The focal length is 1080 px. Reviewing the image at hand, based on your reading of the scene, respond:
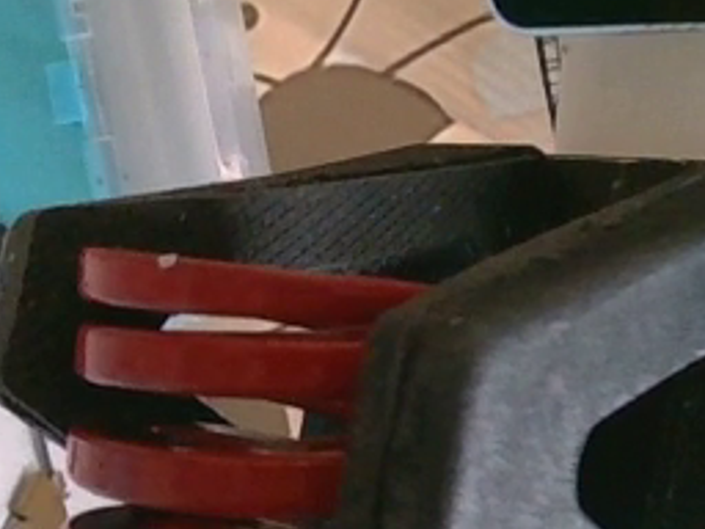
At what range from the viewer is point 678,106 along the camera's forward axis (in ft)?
0.449

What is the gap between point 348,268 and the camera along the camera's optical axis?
10.3cm

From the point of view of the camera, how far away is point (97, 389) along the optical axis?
0.078 meters

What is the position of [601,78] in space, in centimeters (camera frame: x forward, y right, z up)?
(14.4, 3.2, 2.4)

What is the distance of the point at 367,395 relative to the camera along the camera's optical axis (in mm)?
60

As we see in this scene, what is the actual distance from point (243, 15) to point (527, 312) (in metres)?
0.686

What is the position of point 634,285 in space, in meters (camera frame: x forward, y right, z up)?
(0.068, 0.018, -0.001)

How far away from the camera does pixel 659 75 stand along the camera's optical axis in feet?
0.454

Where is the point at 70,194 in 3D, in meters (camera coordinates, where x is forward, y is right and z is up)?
(0.582, -0.152, 0.036)

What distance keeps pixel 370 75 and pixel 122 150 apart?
197 millimetres

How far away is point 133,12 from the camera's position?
0.566 meters

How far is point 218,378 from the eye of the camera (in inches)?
2.70

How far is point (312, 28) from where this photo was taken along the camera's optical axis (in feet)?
2.341

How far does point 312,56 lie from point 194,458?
2.176 ft

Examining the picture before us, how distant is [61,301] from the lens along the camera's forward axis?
0.253 feet

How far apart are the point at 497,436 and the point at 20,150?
22.27 inches
